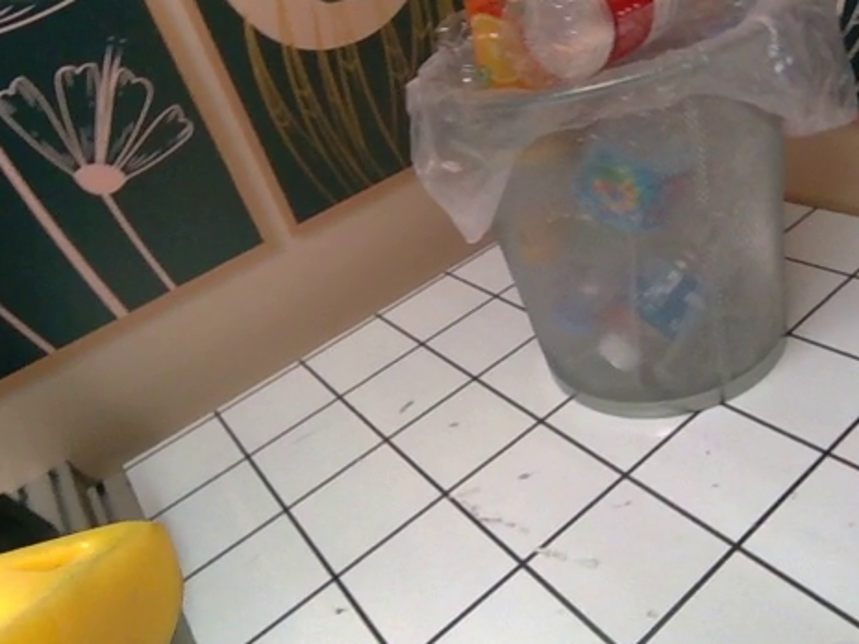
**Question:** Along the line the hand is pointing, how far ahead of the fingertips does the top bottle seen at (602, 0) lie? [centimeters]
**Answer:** It's 39 centimeters.

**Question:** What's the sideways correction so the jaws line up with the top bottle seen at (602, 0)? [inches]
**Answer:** Should be 2 inches to the right.

